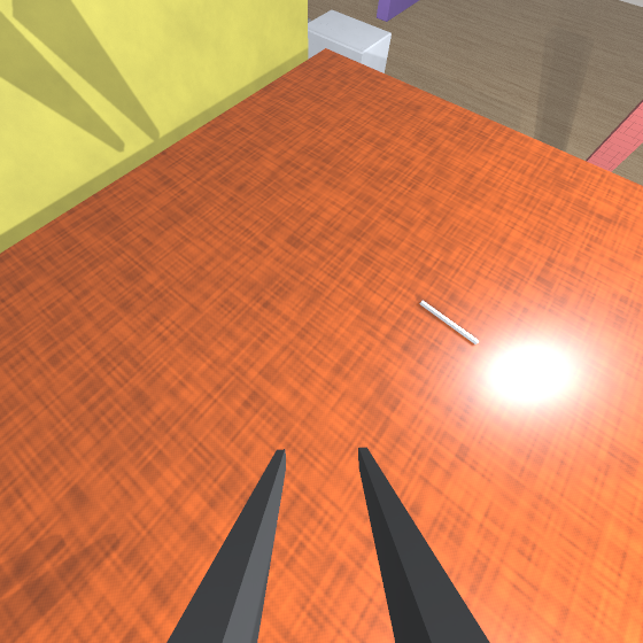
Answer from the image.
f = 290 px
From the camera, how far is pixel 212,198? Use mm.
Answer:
379 mm.
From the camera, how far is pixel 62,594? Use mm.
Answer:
212 mm.
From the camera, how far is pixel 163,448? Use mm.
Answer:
254 mm.
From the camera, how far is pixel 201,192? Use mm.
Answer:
383 mm.
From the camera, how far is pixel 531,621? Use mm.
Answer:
212 mm.
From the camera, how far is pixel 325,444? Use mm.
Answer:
258 mm.
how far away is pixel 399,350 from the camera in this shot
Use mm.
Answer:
297 mm.
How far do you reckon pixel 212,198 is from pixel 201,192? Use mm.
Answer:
20 mm.
